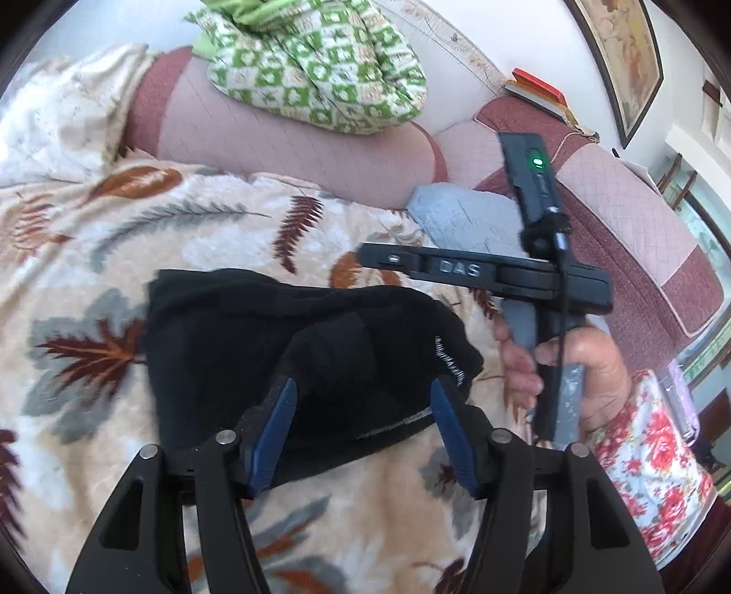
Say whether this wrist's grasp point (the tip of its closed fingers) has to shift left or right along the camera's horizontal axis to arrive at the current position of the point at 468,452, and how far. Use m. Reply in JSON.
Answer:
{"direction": "right", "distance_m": 0.032}

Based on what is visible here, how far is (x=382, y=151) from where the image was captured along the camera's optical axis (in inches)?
21.45

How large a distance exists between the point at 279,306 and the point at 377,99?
0.363m

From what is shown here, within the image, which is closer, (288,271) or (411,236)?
(288,271)

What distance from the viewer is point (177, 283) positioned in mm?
195

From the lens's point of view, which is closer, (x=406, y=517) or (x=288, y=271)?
(x=406, y=517)

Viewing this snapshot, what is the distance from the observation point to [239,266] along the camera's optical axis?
0.946 ft

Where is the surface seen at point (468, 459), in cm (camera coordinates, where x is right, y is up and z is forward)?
(3.2, -4.6, 7.2)

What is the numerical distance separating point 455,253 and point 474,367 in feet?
0.691

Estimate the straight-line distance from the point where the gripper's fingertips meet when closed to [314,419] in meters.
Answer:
0.080

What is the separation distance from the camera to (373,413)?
0.217 meters

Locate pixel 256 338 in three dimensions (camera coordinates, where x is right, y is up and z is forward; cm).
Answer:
(-8.3, -2.4, 20.7)

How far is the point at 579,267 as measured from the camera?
4.84 inches

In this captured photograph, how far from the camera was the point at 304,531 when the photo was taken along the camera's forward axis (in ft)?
0.476

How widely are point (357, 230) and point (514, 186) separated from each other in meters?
0.357

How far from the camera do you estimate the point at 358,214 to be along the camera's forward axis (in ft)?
1.743

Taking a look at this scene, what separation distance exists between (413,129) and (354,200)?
274 mm

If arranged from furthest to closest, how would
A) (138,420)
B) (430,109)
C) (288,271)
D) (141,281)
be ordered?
(430,109)
(288,271)
(141,281)
(138,420)

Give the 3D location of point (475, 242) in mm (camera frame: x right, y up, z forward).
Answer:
(220, 127, 512)

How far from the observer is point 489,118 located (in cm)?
75.4

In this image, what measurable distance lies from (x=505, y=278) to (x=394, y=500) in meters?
0.189

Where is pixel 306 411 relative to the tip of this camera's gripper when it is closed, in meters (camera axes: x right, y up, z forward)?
(-0.041, -0.039, 0.057)

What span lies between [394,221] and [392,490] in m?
0.530

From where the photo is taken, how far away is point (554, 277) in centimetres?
12.8

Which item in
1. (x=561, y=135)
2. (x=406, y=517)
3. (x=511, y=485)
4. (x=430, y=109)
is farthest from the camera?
(x=430, y=109)

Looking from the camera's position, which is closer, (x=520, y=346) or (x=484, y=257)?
(x=484, y=257)

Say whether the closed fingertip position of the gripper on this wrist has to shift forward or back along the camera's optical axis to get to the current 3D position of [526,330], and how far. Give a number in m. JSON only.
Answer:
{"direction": "forward", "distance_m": 0.026}
